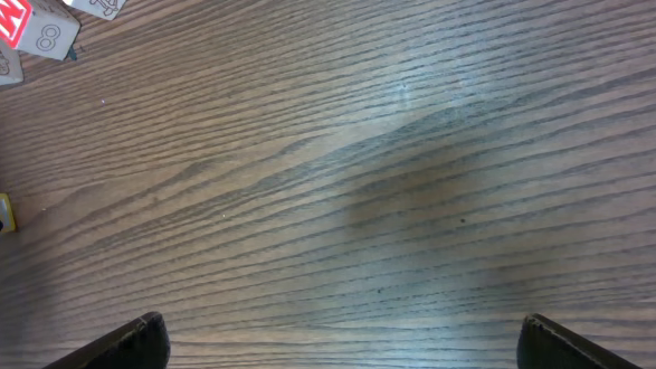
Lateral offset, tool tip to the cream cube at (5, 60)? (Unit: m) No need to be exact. left 0.24 m
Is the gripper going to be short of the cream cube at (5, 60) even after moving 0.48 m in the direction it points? no
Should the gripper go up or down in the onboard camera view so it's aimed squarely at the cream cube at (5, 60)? up
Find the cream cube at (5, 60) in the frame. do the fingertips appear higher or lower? lower
